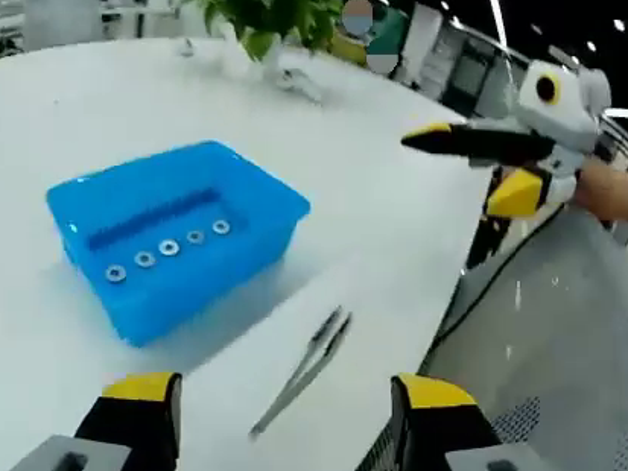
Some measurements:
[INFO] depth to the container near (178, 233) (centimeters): 25
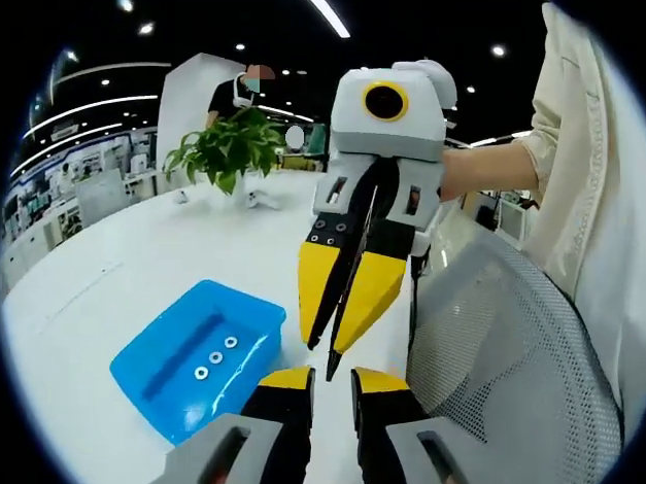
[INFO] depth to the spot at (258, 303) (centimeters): 22
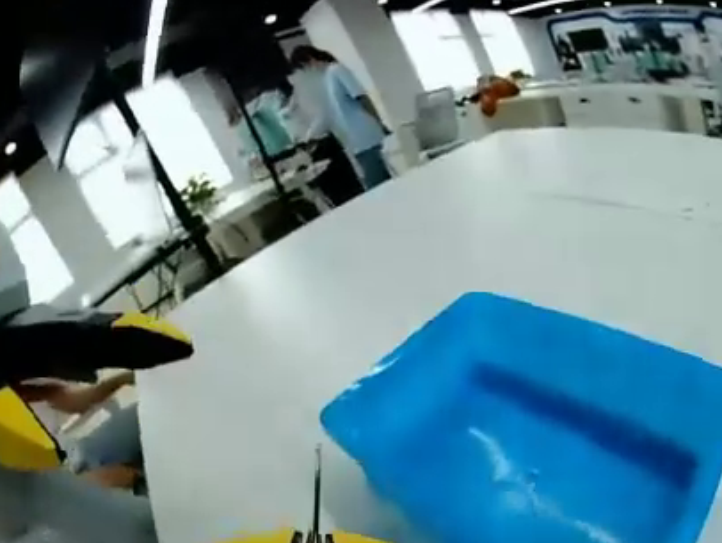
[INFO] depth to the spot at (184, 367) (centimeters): 40
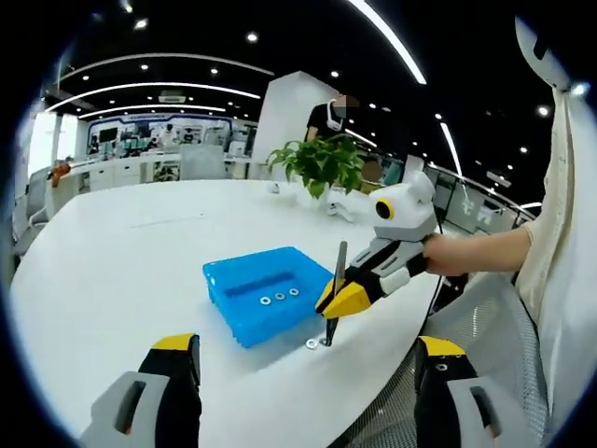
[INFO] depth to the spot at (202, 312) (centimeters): 23
